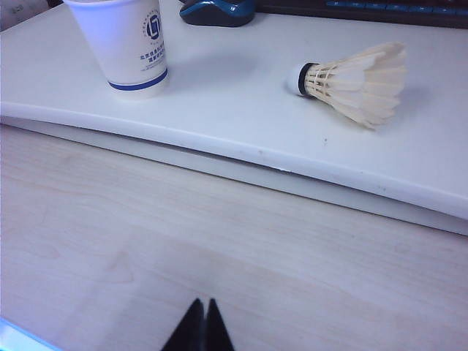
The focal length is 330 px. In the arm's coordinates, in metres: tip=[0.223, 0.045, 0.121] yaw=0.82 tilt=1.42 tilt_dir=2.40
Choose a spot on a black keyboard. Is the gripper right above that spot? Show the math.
Black keyboard: pixel (423, 12)
Spot straight below the gripper: below the image
Gap right in the image ≈ 0.198 m
Gap up in the image ≈ 0.337 m
Image right, in the arm's axes = (cos(yaw), sin(yaw)) = (cos(0.82), sin(0.82)) = (0.682, 0.731)
Image up, in the arm's axes = (-sin(yaw), cos(yaw)) = (-0.731, 0.682)
Move = gap right × image right + gap up × image up = 0.198 × (0.682, 0.731) + 0.337 × (-0.731, 0.682) = (-0.111, 0.375) m
Goal = tip + move = (0.223, 0.045) + (-0.111, 0.375) = (0.112, 0.420) m
Length of the move = √((-0.111)² + 0.375²) = 0.391 m
Lined up (within 0.02 m)? 0.391 ≥ 0.02, so no
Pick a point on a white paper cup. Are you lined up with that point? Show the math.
White paper cup: pixel (122, 32)
Spot straight below the gripper: below the image
Gap right in the image ≈ -0.082 m
Gap up in the image ≈ 0.214 m
Image right, in the arm's axes = (cos(yaw), sin(yaw)) = (cos(0.82), sin(0.82)) = (0.682, 0.731)
Image up, in the arm's axes = (-sin(yaw), cos(yaw)) = (-0.731, 0.682)
Move = gap right × image right + gap up × image up = -0.082 × (0.682, 0.731) + 0.214 × (-0.731, 0.682) = (-0.212, 0.086) m
Goal = tip + move = (0.223, 0.045) + (-0.212, 0.086) = (0.011, 0.131) m
Length of the move = √((-0.212)² + 0.086²) = 0.229 m
Lined up (within 0.02 m)? 0.229 ≥ 0.02, so no
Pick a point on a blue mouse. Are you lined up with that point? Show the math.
Blue mouse: pixel (199, 12)
Spot straight below the gripper: below the image
Gap right in the image ≈ -0.047 m
Gap up in the image ≈ 0.391 m
Image right, in the arm's axes = (cos(yaw), sin(yaw)) = (cos(0.82), sin(0.82)) = (0.682, 0.731)
Image up, in the arm's axes = (-sin(yaw), cos(yaw)) = (-0.731, 0.682)
Move = gap right × image right + gap up × image up = -0.047 × (0.682, 0.731) + 0.391 × (-0.731, 0.682) = (-0.318, 0.232) m
Goal = tip + move = (0.223, 0.045) + (-0.318, 0.232) = (-0.095, 0.277) m
Length of the move = √((-0.318)² + 0.232²) = 0.394 m
Lined up (within 0.02 m)? 0.394 ≥ 0.02, so no
